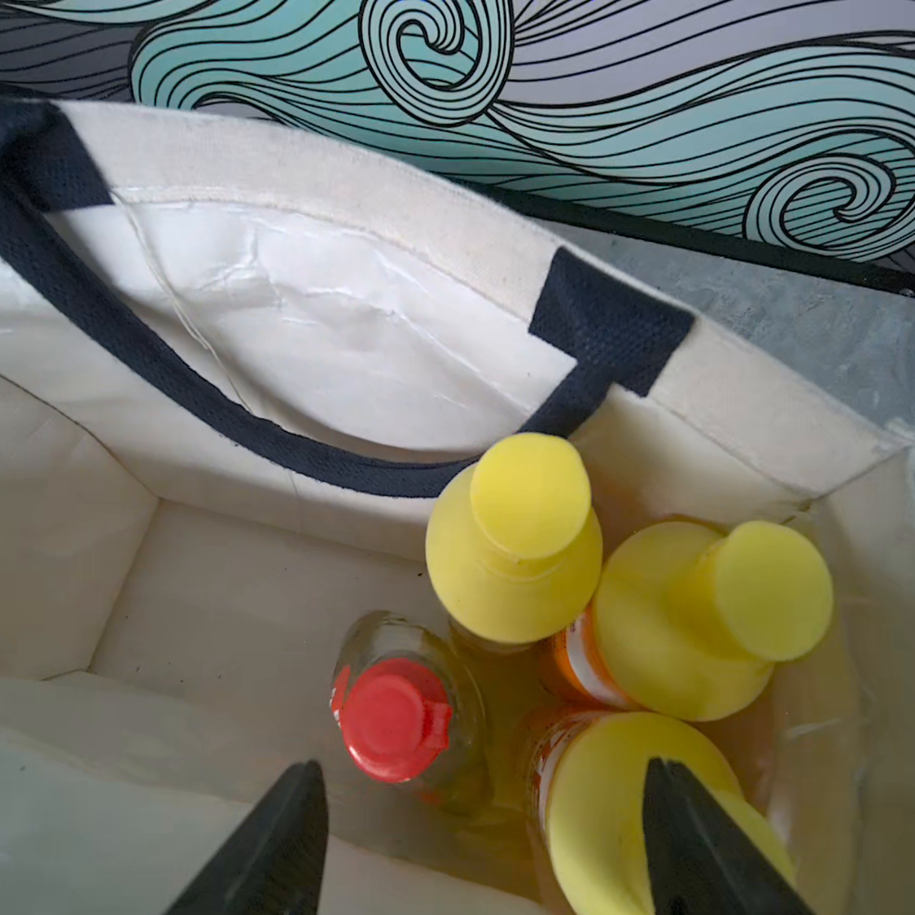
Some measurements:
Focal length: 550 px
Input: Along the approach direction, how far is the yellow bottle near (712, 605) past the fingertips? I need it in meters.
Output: 0.032 m
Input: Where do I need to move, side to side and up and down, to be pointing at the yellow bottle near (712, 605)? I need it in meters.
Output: right by 0.050 m / up by 0.013 m
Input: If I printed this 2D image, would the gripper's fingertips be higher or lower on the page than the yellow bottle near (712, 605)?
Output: lower
